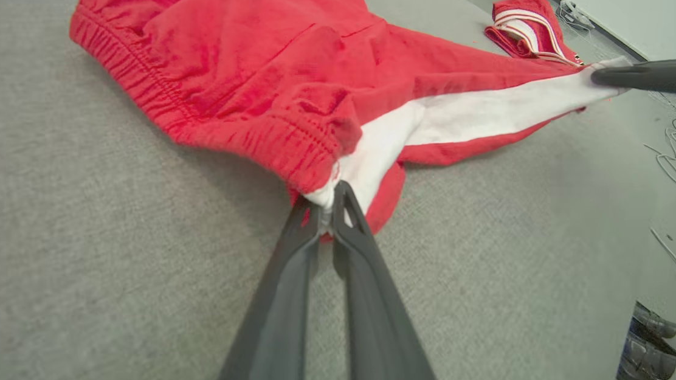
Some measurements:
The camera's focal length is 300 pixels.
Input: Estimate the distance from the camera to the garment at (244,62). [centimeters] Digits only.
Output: 15.6
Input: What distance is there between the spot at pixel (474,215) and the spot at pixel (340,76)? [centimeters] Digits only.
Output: 12.2
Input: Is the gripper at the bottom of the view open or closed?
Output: It is closed, or nearly so, on the fabric.
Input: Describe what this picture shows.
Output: Dark gripper fingers hold a red and white garment over a grey surface, while another dark tool tip at the right touches its far end and a folded red and white item lies behind.
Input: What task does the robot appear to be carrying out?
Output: Folding or spreading out clothing
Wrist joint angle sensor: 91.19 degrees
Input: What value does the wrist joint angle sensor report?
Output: 91.19 degrees
